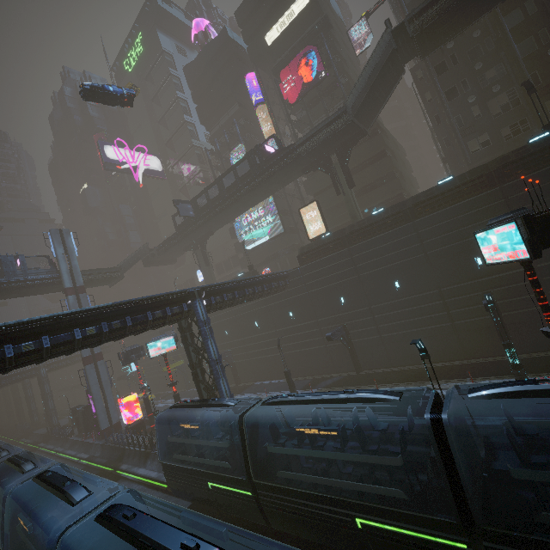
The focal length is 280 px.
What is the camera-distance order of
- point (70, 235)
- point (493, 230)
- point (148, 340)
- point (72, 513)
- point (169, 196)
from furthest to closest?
point (169, 196)
point (148, 340)
point (70, 235)
point (72, 513)
point (493, 230)

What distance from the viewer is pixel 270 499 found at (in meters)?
11.6

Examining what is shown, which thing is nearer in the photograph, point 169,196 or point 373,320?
point 373,320

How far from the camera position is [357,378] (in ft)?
84.6

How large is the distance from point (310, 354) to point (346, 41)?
4975 cm

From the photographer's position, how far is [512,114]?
2692cm

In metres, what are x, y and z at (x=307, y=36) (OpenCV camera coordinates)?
(4.36, -32.25, 37.19)

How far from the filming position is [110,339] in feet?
53.7

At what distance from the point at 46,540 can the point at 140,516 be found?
21.1 ft

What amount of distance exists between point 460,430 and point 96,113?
10482cm

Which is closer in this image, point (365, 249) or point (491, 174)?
point (491, 174)

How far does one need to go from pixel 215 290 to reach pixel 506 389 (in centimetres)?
1867

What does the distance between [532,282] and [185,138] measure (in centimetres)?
6797

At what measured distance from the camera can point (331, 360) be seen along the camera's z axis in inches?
1158

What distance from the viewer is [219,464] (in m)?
13.8

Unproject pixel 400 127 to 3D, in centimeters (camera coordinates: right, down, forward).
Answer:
(3319, -3912, 7300)

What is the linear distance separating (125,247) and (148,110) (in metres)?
35.7

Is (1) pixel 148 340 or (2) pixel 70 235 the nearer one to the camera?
(2) pixel 70 235

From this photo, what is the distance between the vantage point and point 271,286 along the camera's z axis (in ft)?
92.7

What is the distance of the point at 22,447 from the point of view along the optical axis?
4875cm

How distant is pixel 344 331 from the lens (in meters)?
26.9

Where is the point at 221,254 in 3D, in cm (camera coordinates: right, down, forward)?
(-1155, -434, 5916)

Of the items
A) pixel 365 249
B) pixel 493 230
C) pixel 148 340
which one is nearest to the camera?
pixel 493 230
